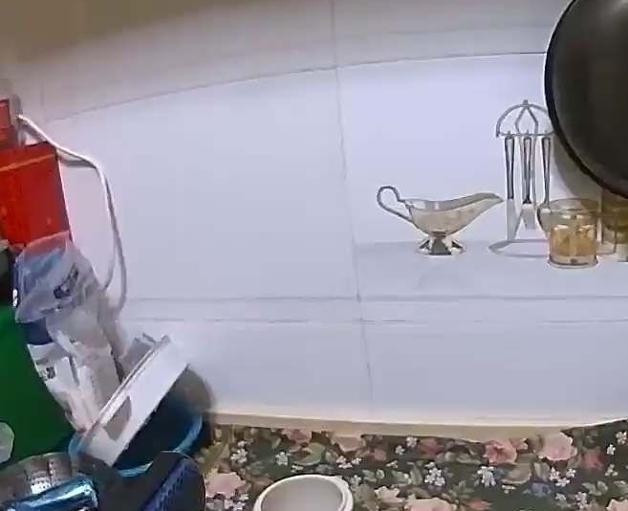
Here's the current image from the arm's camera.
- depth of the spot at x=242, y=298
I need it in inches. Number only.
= 29
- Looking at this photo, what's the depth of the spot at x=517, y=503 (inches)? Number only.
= 23
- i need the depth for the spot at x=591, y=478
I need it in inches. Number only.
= 23
